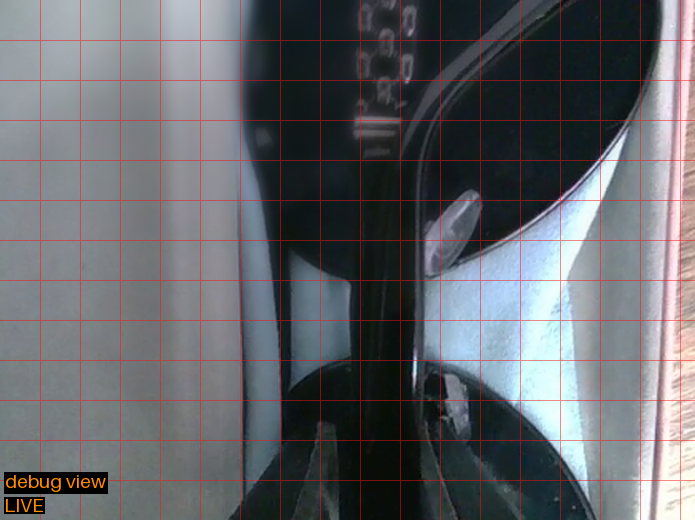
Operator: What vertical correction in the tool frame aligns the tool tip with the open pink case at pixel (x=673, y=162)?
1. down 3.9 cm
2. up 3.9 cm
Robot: 2.
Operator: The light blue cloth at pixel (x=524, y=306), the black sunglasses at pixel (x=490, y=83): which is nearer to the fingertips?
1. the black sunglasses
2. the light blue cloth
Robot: 2.
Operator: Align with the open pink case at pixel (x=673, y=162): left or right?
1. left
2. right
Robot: 2.
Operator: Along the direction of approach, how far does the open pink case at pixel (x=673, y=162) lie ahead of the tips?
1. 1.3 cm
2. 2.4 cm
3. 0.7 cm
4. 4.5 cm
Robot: 2.
